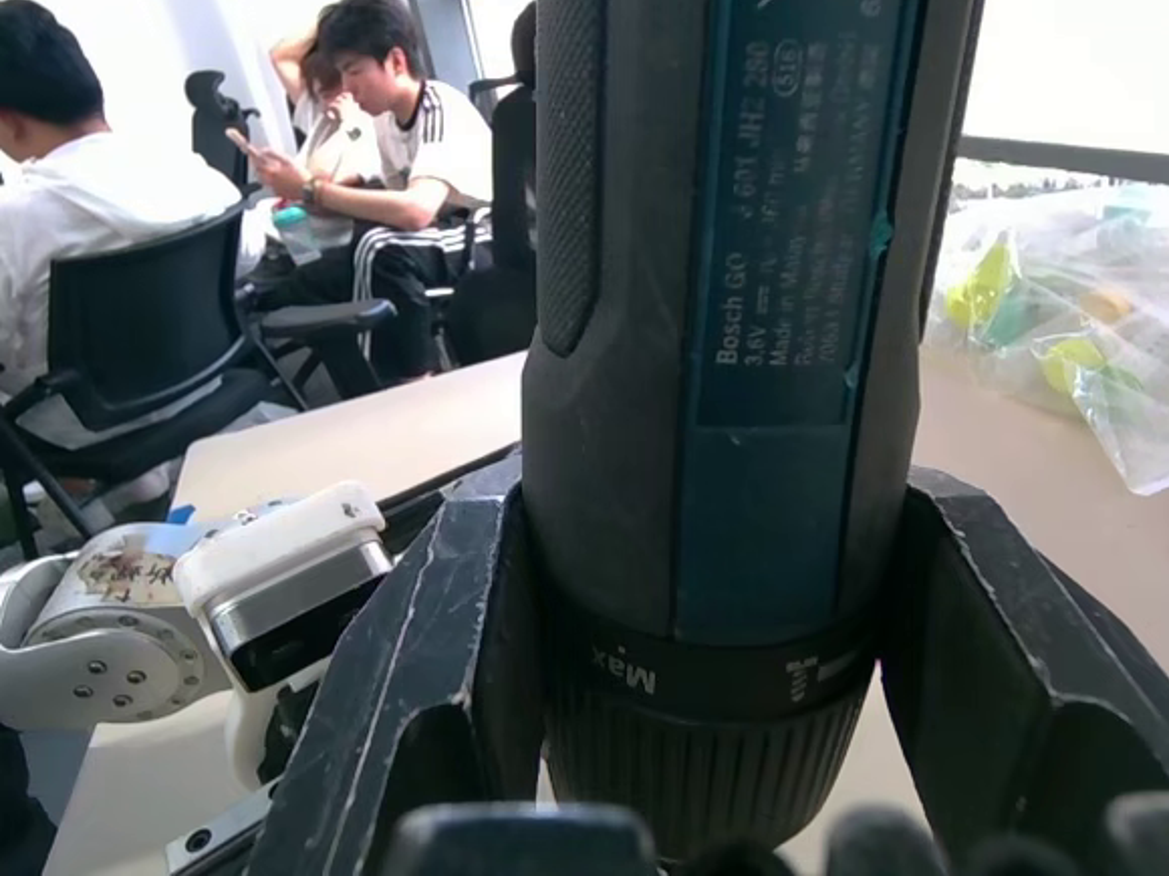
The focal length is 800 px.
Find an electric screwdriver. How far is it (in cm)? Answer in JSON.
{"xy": [754, 81], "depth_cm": 5.6}
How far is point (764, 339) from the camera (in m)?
0.061
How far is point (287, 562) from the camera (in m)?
0.186
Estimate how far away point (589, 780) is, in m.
0.083
